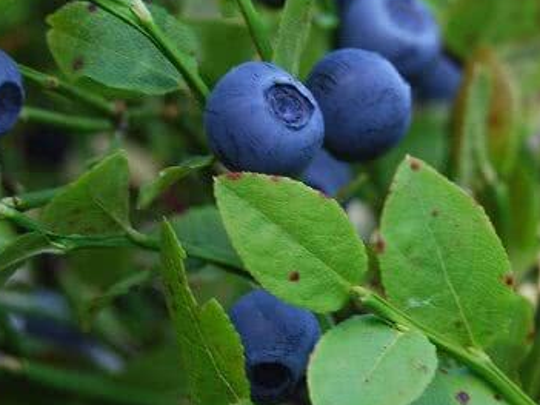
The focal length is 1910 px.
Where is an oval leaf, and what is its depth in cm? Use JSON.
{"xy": [445, 259], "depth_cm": 12.7}
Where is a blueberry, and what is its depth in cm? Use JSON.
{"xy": [263, 120], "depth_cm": 12.7}
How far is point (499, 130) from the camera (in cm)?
16.4
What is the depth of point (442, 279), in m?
0.13
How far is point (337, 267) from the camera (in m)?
0.13
